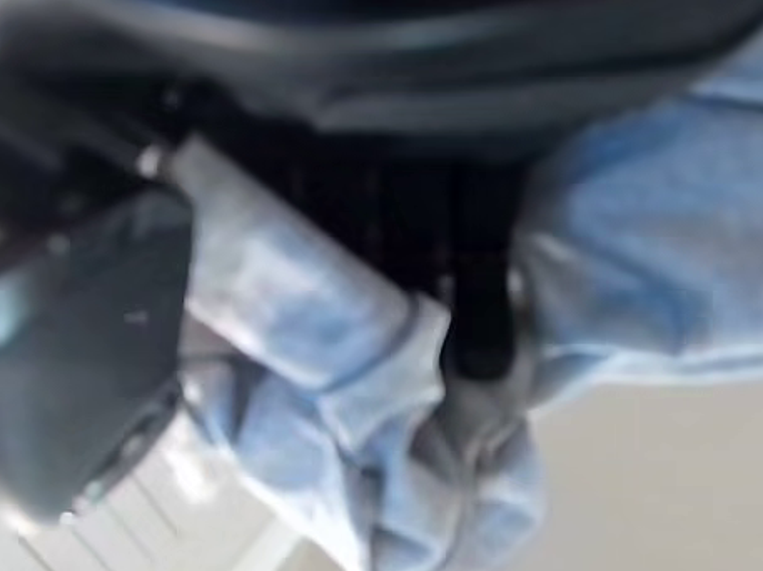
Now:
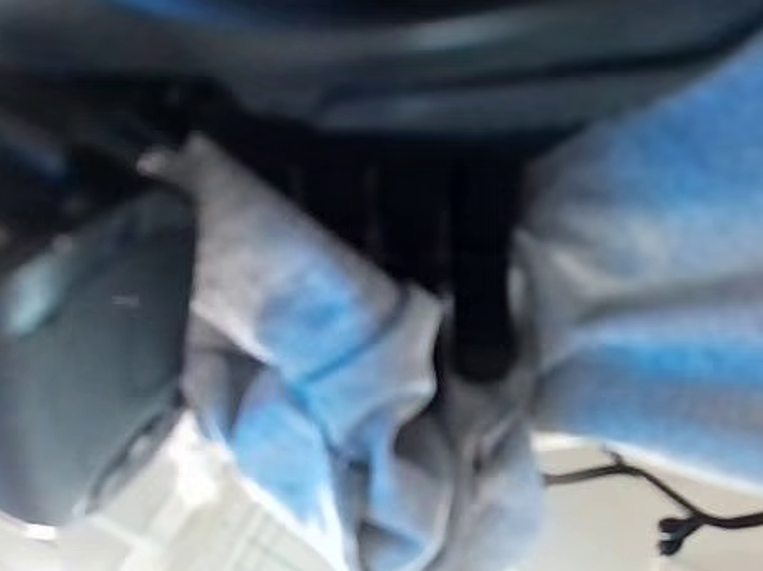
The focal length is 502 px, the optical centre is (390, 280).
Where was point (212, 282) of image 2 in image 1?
moved
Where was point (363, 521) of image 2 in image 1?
moved
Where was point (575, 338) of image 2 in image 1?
moved
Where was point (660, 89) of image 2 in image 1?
on the gripper
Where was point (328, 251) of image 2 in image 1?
moved
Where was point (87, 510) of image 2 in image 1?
moved
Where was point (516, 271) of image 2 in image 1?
moved
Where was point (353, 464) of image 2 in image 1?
moved
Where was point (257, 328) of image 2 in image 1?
moved
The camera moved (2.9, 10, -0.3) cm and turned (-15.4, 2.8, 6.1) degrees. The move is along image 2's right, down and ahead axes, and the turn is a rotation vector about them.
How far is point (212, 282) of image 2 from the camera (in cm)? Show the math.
Match in image 1: it moved, so can't triangulate
Depth by eye ≈ 6.9 cm
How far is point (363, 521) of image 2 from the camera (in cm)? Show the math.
Match in image 1: it moved, so can't triangulate
Depth by eye ≈ 7.8 cm
